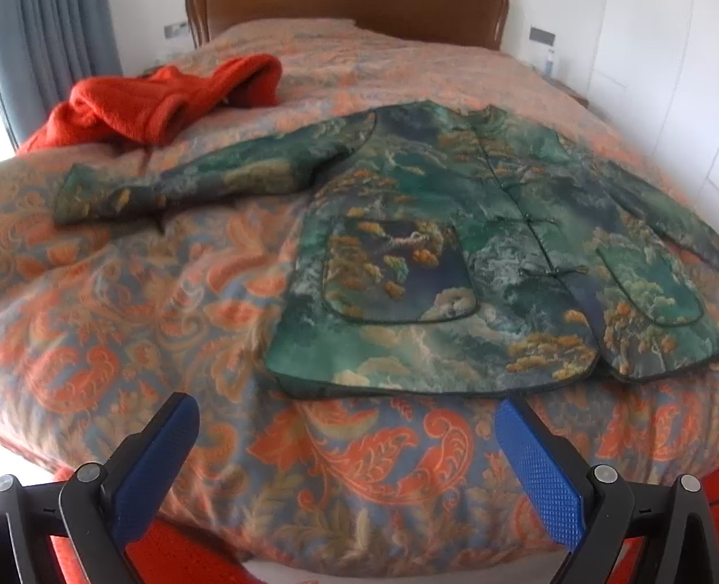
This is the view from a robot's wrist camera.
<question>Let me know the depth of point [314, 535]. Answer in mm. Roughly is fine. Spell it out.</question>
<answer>two hundred fourteen millimetres</answer>
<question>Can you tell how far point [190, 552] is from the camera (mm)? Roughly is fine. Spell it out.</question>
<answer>one hundred ninety millimetres</answer>
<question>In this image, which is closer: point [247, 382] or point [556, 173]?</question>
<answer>point [247, 382]</answer>
